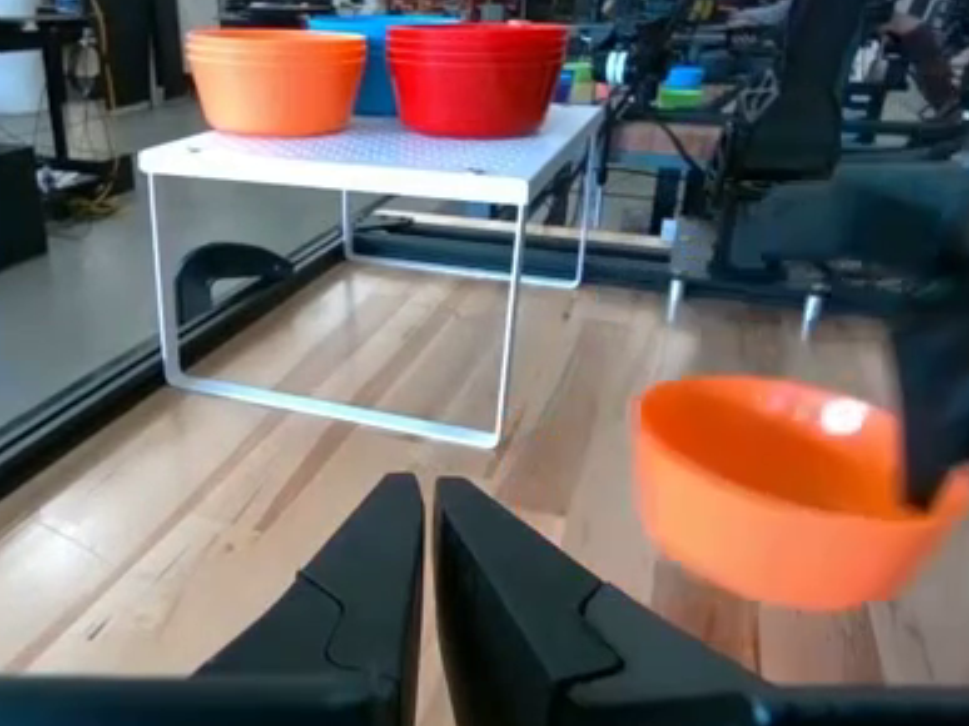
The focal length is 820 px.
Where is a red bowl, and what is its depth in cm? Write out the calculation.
Pixel: (479, 98)
Edges: (398, 95), (548, 100)
Size in pixels = √((548 − 398)² + (100 − 95)²) = 150 px
Physical size ≈ 9.4 cm
Depth = focal length × physical size / size in pixels = 820 × 9.4 / 150 = 51.4 cm
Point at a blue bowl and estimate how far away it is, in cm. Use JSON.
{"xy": [374, 98], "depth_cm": 56.7}
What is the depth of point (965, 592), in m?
0.34
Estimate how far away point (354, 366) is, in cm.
55.0
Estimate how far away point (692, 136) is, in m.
1.27
